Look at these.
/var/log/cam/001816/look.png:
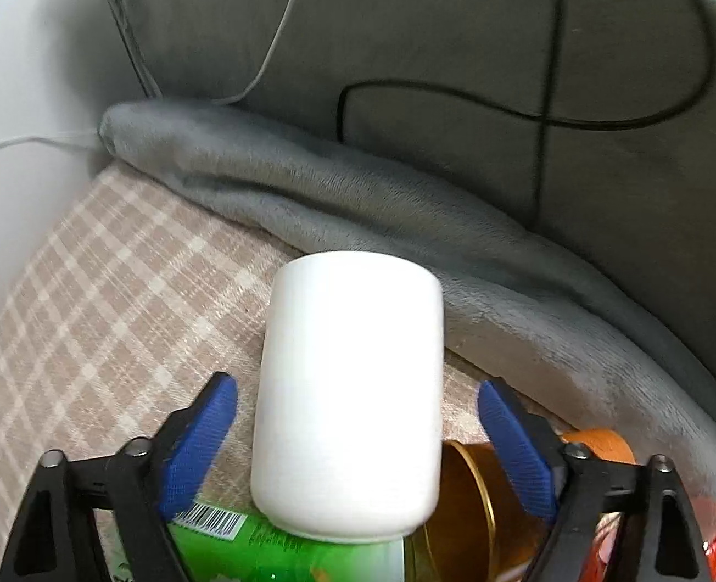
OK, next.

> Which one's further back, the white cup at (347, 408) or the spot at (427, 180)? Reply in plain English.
Looks like the spot at (427, 180).
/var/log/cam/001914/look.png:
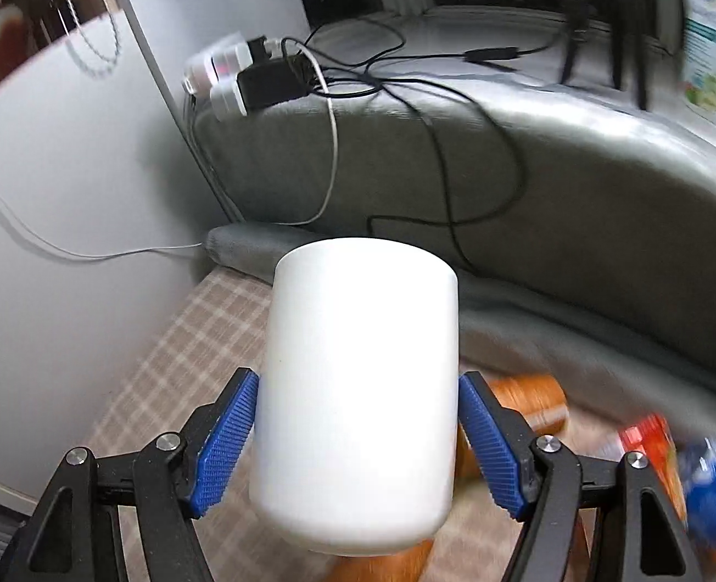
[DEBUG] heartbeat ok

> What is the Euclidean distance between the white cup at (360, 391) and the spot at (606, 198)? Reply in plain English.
approx 18.8 cm
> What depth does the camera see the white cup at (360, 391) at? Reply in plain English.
The depth is 8.6 cm.
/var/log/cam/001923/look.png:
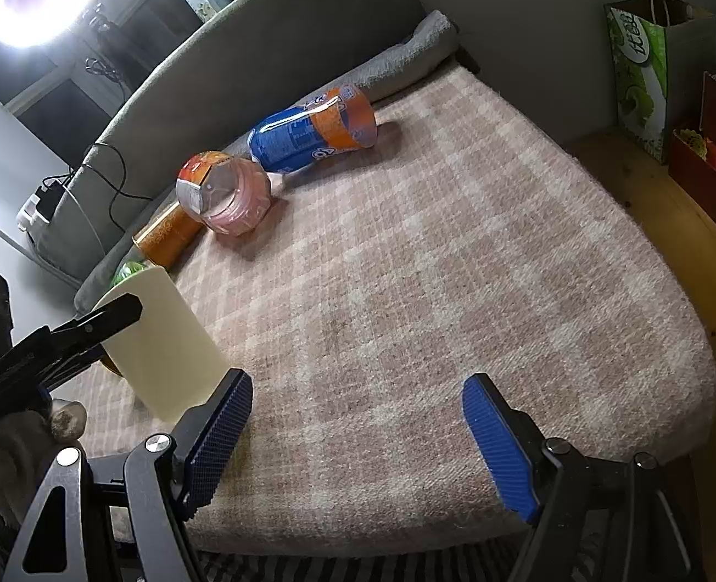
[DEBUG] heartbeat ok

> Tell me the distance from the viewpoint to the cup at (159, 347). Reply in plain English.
Approximately 18.5 cm.
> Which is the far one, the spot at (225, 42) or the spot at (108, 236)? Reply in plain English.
The spot at (108, 236) sits farther back.
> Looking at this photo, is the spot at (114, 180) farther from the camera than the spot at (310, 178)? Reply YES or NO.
YES.
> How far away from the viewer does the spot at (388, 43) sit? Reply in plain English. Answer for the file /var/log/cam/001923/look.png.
The camera is 32.6 cm from the spot at (388, 43).
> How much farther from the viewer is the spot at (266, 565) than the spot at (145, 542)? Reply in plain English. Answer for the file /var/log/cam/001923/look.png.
Around 19.0 cm, I think.
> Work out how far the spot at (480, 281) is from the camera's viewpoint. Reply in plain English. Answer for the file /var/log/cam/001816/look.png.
I'd say 14.3 cm.
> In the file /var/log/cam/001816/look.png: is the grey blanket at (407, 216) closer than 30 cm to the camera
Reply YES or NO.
YES.
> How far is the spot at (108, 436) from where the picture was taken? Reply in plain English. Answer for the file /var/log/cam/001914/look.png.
30.3 cm from the camera.
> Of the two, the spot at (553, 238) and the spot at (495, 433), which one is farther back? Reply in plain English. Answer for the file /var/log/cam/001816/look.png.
Looks like the spot at (553, 238).
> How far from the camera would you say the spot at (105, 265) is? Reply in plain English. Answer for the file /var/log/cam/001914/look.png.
35.5 cm from the camera.
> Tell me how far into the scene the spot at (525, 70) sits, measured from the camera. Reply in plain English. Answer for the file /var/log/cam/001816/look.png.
Looks like 8.8 cm.
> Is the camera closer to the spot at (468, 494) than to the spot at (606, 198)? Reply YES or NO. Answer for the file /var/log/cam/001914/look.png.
NO.
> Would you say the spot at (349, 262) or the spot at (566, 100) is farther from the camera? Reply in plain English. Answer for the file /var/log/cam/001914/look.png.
Farther: the spot at (566, 100)
